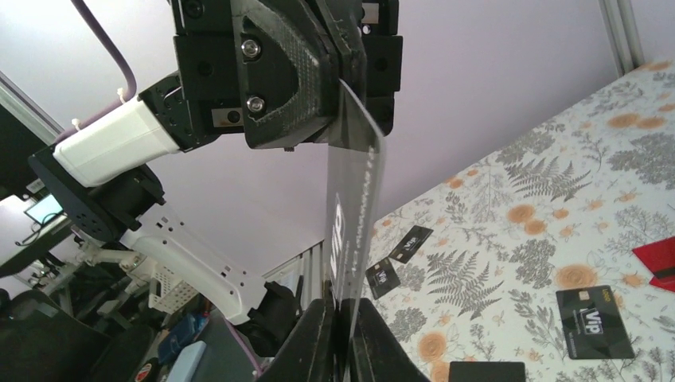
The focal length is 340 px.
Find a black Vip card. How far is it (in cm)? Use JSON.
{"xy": [380, 274], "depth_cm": 62.2}
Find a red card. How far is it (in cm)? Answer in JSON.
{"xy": [654, 254], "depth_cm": 37.6}
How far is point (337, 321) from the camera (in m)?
0.082
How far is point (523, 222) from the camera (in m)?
0.520
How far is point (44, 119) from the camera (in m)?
0.674
